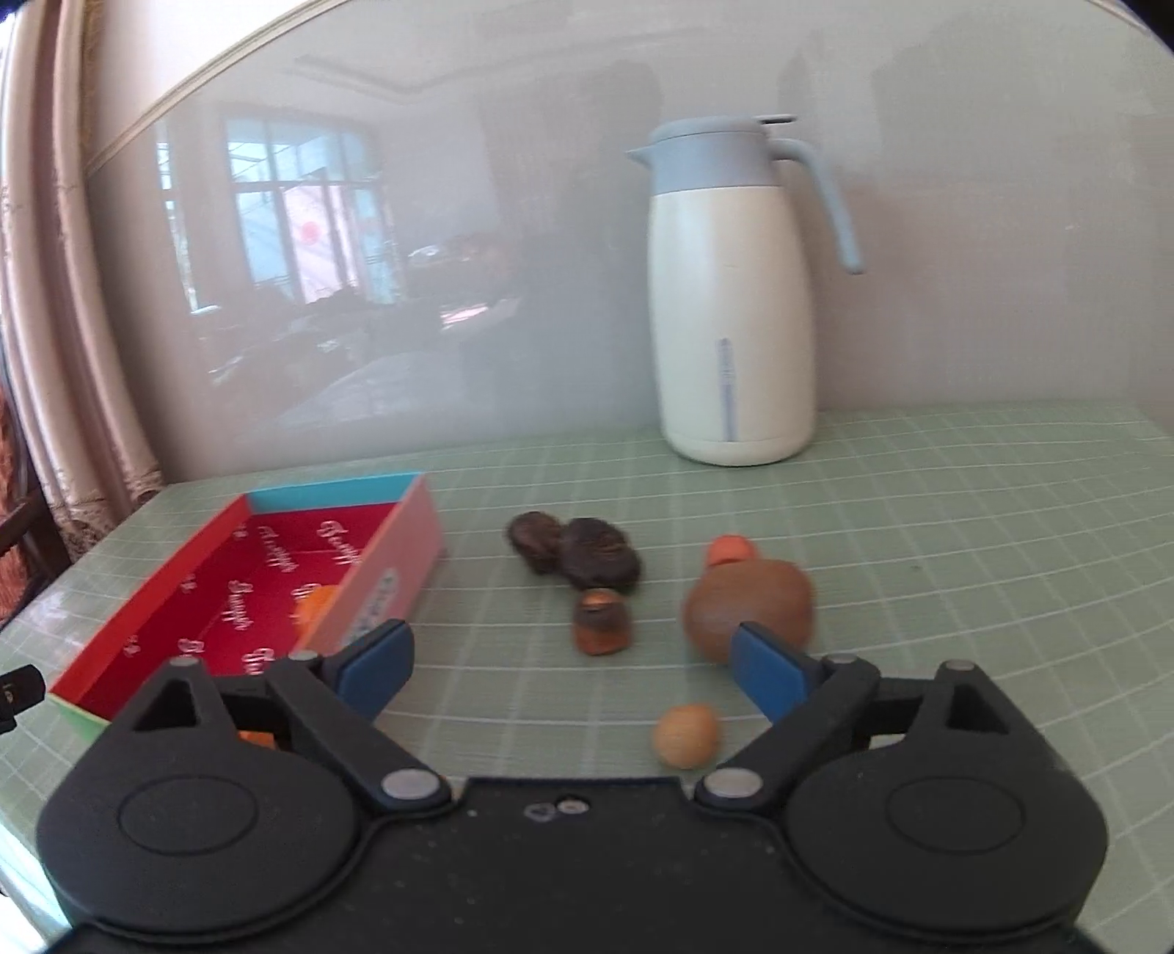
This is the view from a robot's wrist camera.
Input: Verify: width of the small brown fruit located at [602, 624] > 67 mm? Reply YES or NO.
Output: NO.
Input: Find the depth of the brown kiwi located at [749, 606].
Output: Around 21.6 cm.
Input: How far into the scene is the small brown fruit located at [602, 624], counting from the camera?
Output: Close to 25.2 cm.
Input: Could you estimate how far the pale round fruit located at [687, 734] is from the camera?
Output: I'd say 18.4 cm.
